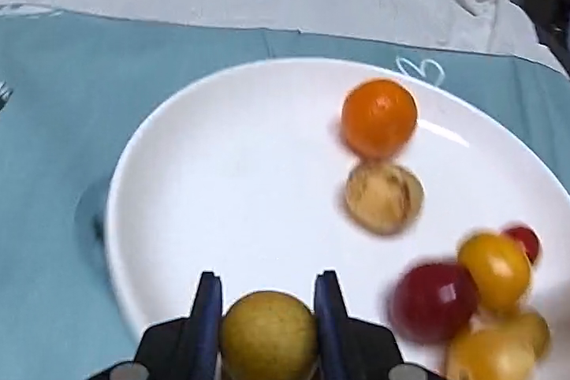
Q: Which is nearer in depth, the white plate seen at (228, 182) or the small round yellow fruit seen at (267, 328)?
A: small round yellow fruit
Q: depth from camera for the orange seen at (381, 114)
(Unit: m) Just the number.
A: 0.266
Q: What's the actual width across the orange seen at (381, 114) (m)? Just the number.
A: 0.047
